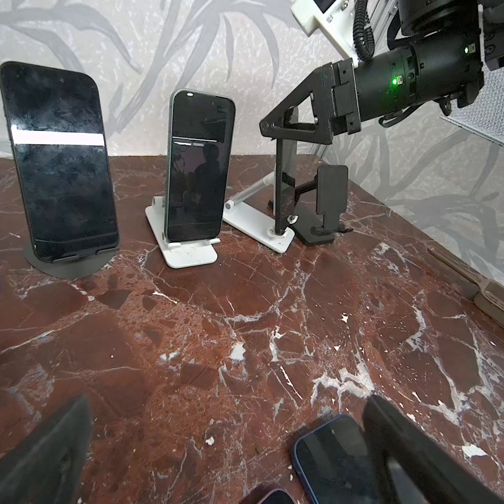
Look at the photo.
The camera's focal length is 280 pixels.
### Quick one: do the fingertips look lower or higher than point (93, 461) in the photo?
In the photo, the fingertips appear higher than point (93, 461).

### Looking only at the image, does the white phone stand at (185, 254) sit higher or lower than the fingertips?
The white phone stand at (185, 254) is higher in the image.

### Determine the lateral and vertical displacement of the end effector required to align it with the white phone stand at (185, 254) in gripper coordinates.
Move the gripper 5.0 cm left and 6.8 cm down.

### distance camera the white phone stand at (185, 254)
33.7 cm from the camera.

